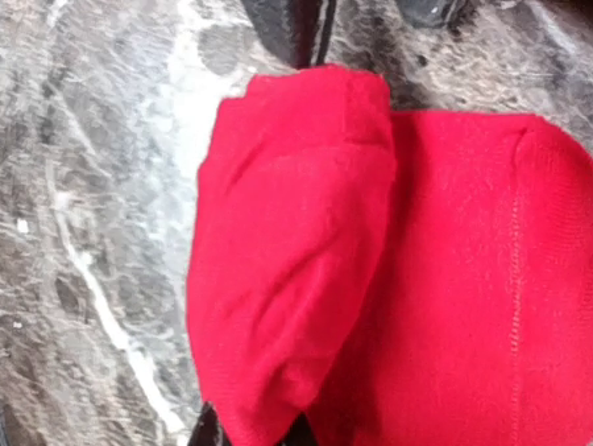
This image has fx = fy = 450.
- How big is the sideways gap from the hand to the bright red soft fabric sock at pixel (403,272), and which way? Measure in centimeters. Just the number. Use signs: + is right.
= 2.8
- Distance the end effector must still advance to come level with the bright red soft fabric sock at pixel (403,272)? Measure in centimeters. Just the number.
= 1.3
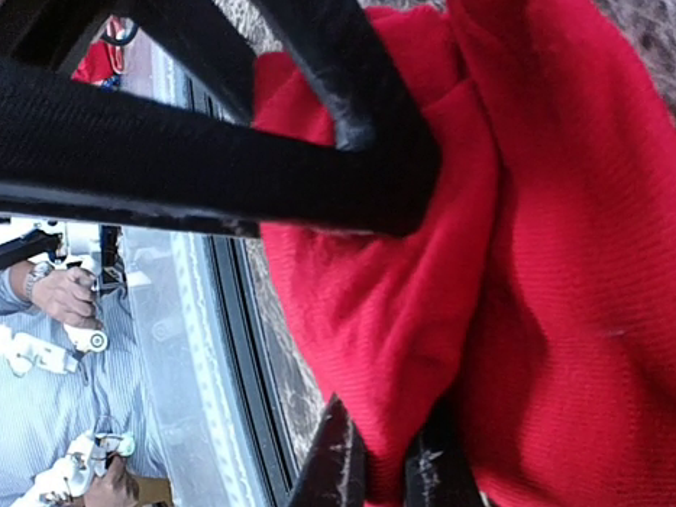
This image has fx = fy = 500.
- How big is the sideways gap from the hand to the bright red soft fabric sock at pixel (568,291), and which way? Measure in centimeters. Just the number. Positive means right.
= 2.1
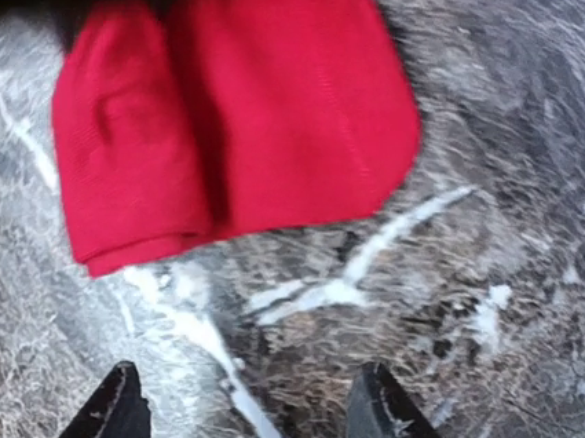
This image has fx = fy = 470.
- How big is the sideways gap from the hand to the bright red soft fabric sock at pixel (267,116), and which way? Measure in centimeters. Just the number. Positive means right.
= 0.4
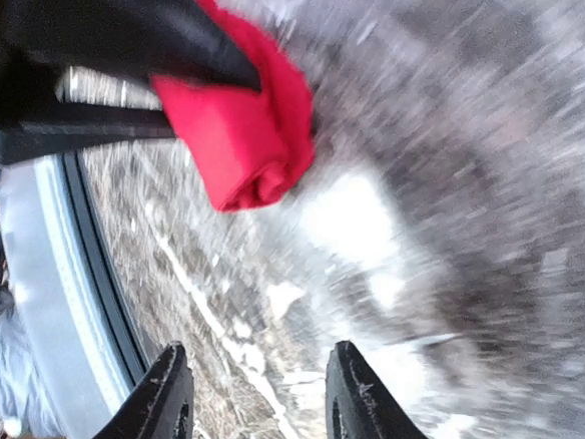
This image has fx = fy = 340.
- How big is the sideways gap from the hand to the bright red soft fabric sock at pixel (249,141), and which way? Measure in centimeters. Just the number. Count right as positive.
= -0.4
